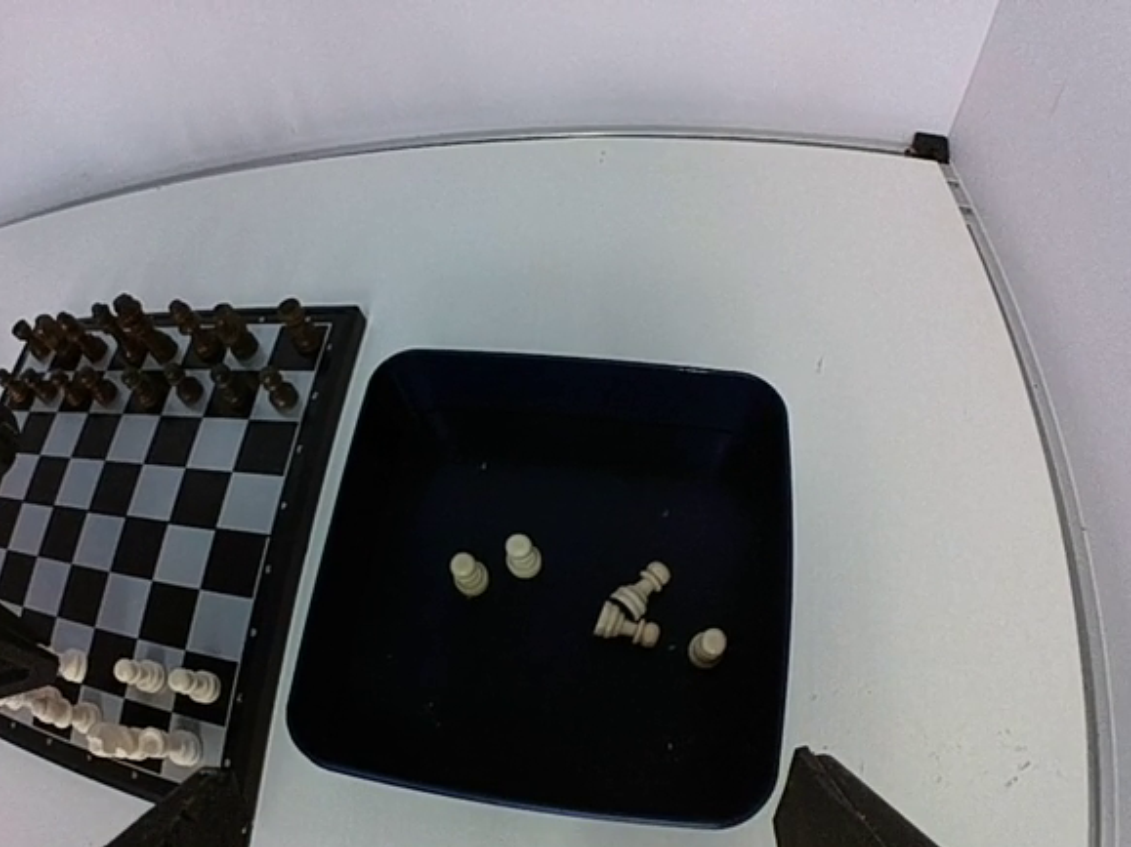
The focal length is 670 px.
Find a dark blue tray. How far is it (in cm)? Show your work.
Pixel: (487, 697)
Opposite edges: (526, 805), (571, 360)
Size in the image = √((571 - 526)² + (805 - 360)²) = 447 px
Actual size ≈ 19.3 cm
Distance = focal length × actual size / size in the image = 670 × 19.3 / 447 = 28.9 cm
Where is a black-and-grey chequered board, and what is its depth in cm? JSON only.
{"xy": [131, 518], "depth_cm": 32.8}
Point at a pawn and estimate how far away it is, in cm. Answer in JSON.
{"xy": [284, 395], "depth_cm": 34.1}
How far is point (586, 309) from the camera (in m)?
0.369
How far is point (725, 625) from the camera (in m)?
0.283
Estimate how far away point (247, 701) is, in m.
0.279
